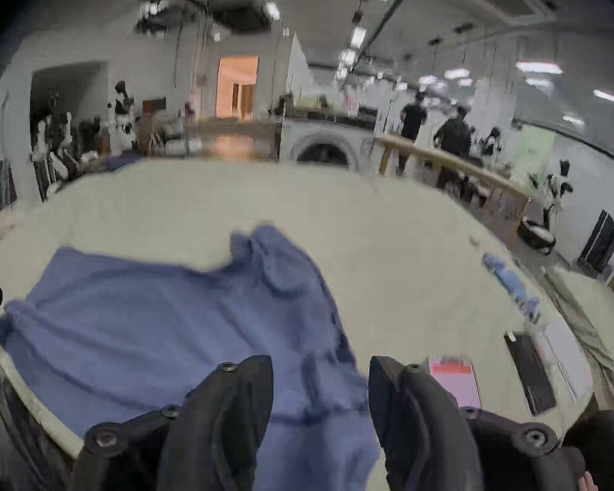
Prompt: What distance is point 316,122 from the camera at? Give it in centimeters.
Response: 123.5

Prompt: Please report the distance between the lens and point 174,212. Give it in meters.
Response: 0.481

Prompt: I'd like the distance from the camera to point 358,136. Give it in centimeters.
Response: 126.6

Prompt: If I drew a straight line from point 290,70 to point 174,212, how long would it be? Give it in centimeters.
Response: 628.4

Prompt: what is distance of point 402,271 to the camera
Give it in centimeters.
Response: 38.7

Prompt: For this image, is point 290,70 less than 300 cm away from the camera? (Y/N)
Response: N.

